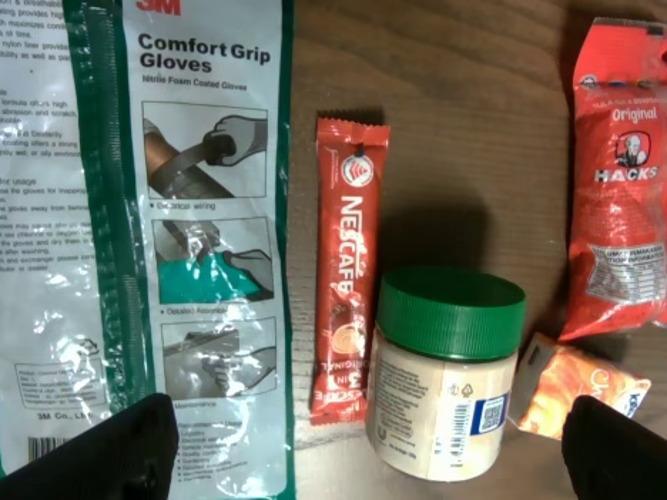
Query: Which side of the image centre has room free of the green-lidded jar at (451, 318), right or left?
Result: left
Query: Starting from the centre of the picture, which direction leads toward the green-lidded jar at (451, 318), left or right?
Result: right
